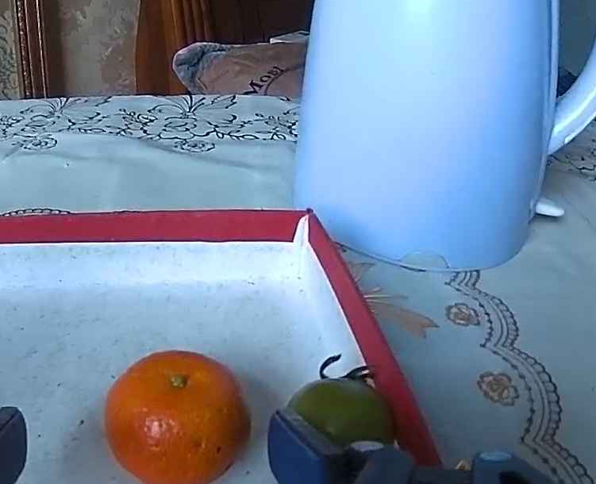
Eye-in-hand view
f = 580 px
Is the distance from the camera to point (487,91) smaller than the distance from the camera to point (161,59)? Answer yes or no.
yes
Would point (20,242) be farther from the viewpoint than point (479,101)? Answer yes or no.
no
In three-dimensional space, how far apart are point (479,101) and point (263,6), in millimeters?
1059 millimetres
